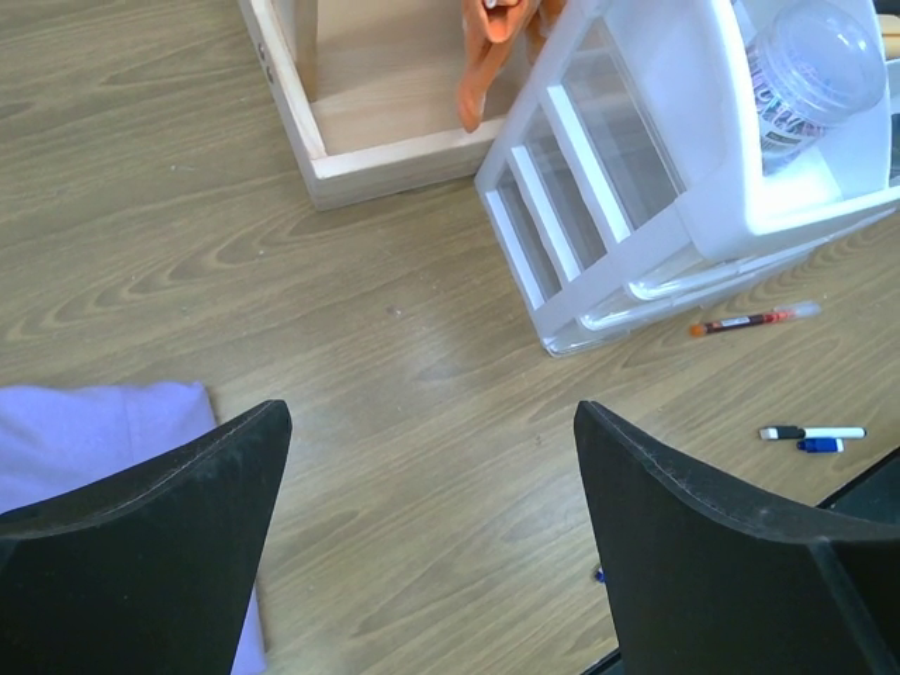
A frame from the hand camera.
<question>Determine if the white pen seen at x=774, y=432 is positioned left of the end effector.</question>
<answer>no</answer>
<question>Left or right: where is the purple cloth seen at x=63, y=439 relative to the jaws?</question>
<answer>left</answer>
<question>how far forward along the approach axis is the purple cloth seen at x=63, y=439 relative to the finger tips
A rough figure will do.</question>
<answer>8 cm</answer>
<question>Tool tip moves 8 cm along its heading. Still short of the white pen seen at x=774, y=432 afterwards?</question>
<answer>yes</answer>
